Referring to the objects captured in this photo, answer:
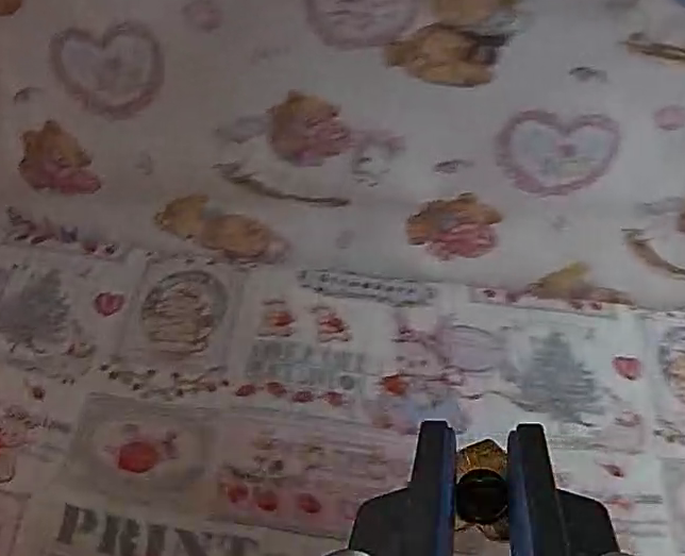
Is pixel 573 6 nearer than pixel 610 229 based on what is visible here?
Yes

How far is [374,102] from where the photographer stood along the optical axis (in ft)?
0.554

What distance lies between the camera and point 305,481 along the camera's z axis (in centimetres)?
16.6

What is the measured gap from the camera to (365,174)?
0.618 feet

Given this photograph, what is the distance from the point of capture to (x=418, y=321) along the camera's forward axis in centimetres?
20.6

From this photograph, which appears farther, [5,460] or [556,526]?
[5,460]

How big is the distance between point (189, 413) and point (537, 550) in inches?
4.72

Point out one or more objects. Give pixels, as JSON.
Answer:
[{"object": "small gold ring", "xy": [482, 491]}]

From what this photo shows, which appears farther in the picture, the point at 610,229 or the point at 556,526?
the point at 610,229

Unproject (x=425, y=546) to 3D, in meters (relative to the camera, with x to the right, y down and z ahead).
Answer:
(0.011, 0.038, 0.085)

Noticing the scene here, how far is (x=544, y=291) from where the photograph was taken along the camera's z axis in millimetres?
219

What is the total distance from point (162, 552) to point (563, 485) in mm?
111

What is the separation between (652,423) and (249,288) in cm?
13.6

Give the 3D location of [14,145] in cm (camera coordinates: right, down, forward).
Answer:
(-10.8, -4.1, 19.0)

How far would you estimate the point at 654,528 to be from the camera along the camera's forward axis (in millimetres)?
163

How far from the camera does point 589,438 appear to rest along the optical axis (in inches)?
7.18

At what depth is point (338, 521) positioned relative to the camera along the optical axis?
15.9 centimetres

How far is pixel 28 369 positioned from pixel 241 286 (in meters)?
0.075
